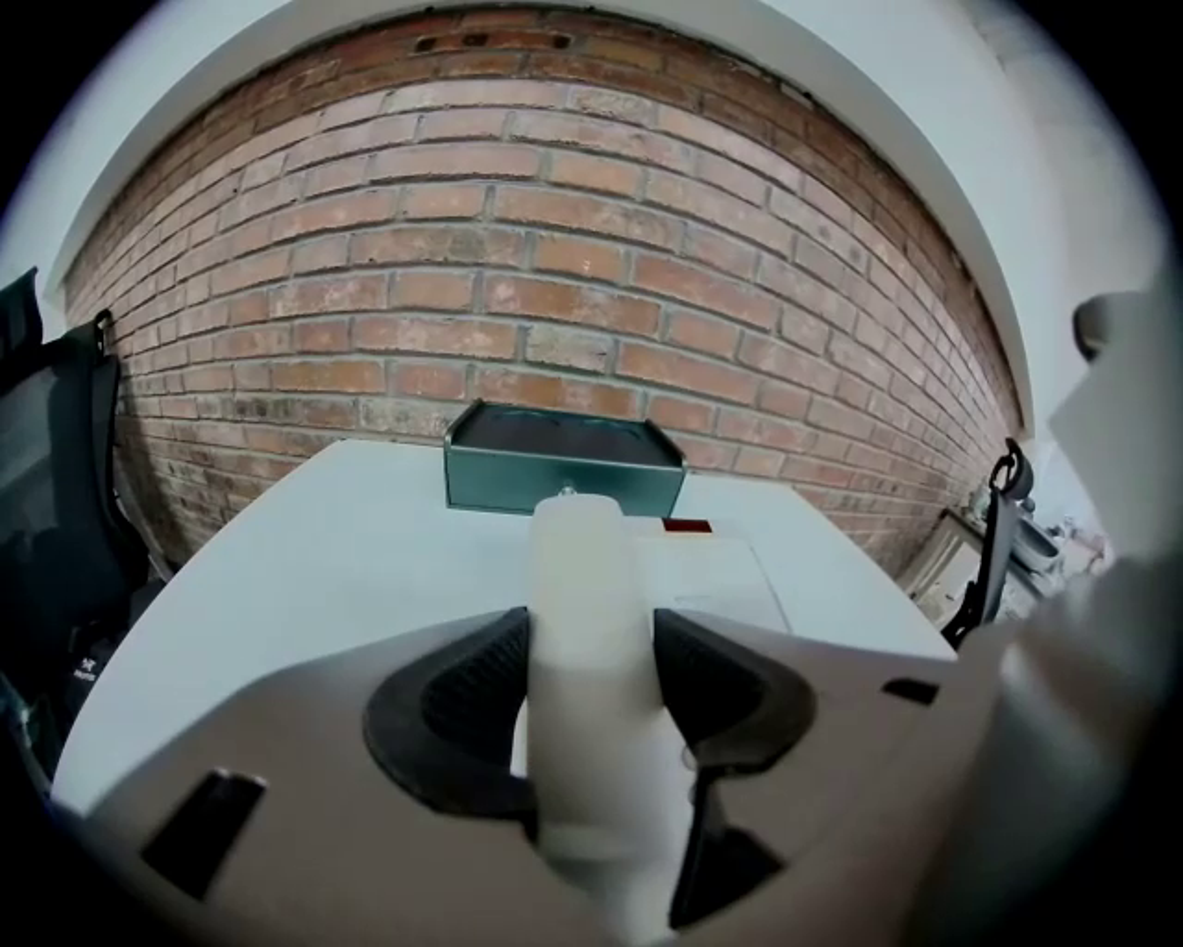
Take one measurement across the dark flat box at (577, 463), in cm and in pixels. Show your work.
Real size ≈ 23.7 cm
Endpoints: (445, 452), (684, 473)
Size in the image = √((684 - 445)² + (473 - 452)²) = 240 px
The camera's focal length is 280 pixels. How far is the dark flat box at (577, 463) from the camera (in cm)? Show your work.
Depth = focal length · real size / size in the image = 280 · 23.7 / 240 = 27.6 cm
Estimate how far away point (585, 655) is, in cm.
8.2
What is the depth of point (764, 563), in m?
0.28
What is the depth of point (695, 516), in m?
0.34
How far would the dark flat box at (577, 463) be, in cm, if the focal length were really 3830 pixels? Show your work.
Depth = focal length · real size / size in the image = 3830 · 23.7 / 240 = 378.2 cm
